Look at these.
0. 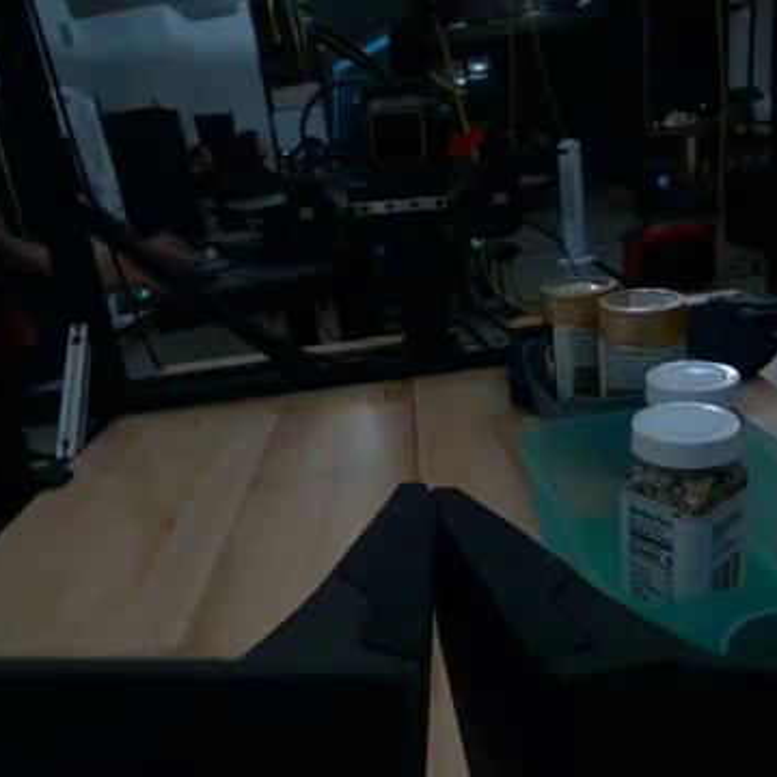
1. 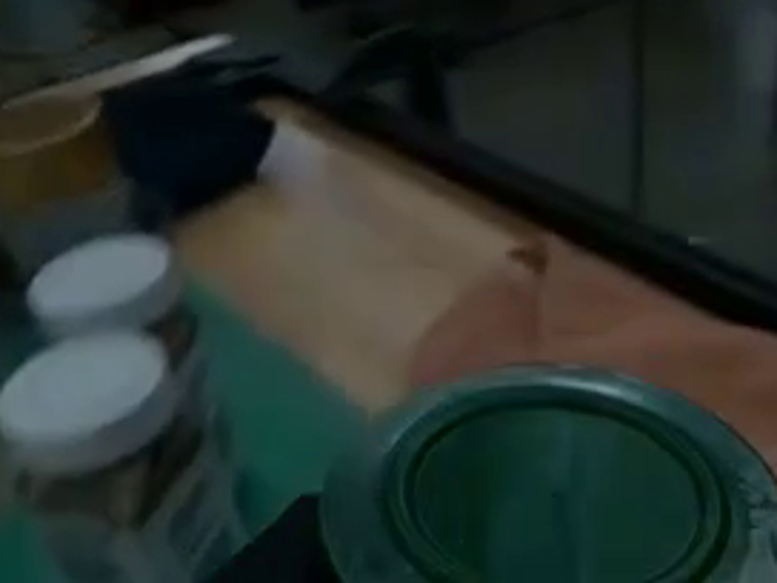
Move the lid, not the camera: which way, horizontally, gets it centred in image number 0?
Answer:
left
